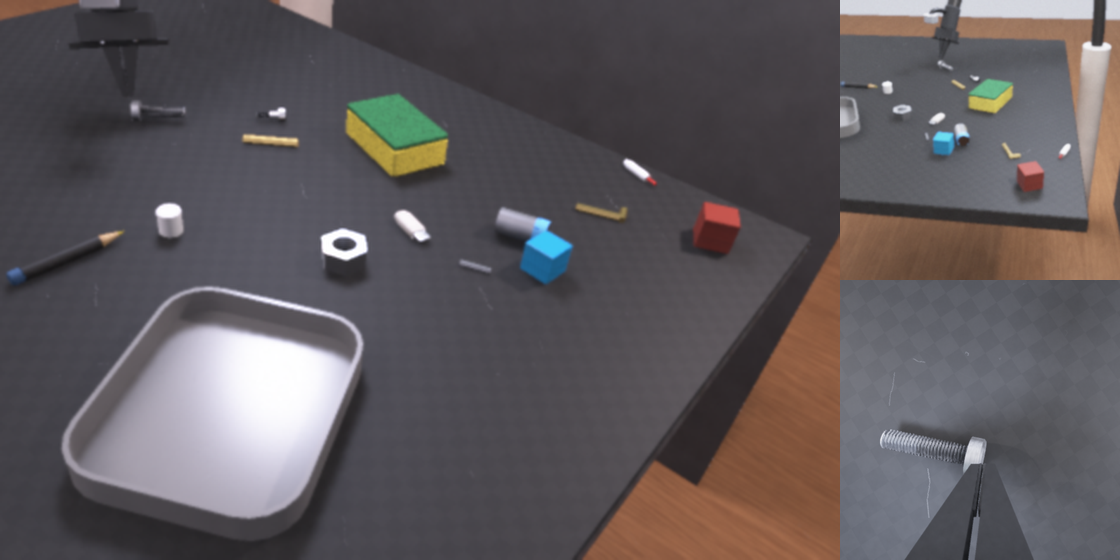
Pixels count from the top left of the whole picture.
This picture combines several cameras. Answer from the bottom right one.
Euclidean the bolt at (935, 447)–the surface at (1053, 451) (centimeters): 7.1
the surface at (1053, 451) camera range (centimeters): 13.0
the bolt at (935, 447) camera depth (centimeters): 12.3
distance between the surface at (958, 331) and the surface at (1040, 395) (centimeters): 6.8
